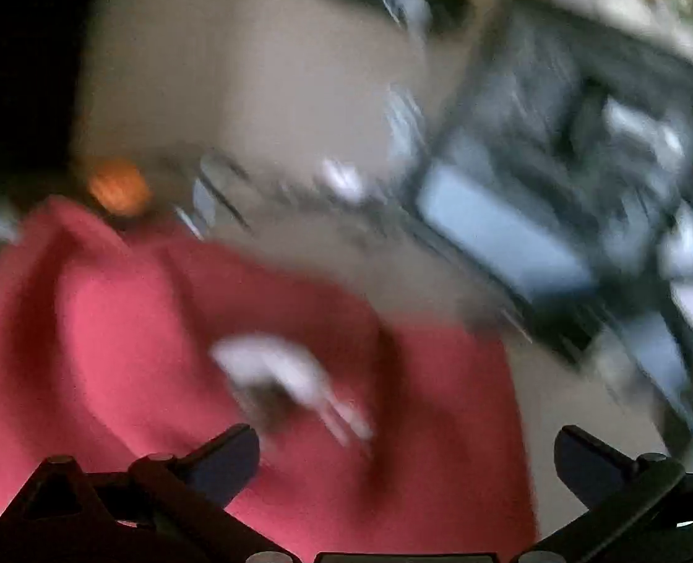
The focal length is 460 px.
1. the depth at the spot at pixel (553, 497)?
300 mm
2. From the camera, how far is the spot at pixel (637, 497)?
67 mm
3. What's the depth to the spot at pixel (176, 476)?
93 mm
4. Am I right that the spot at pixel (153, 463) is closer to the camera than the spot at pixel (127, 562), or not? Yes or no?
No
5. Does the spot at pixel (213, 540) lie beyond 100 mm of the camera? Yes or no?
No
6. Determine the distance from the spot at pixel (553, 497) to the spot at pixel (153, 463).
314 mm
